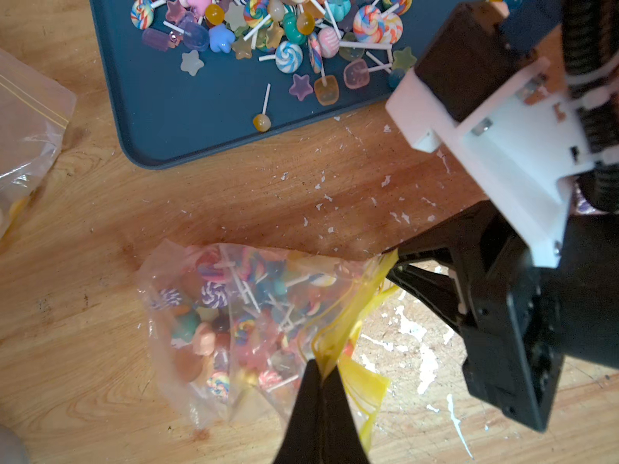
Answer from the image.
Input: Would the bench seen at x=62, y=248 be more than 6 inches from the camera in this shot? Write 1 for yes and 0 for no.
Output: 1
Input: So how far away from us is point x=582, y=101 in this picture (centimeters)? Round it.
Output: 8 centimeters
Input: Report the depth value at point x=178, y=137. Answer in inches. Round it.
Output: 10 inches
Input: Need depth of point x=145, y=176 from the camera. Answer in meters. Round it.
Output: 0.26 meters
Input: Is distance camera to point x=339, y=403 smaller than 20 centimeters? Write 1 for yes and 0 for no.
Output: 1
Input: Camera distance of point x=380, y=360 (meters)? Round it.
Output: 0.23 meters
